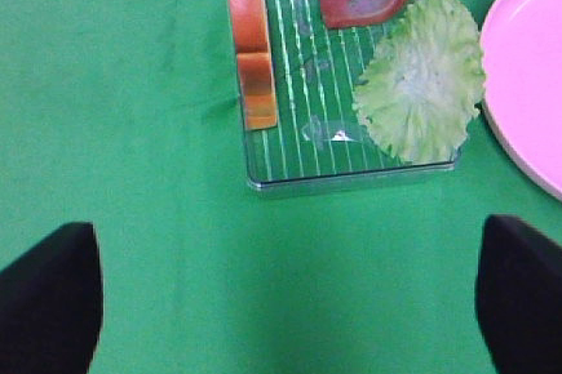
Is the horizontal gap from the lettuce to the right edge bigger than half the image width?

no

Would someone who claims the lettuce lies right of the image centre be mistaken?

no

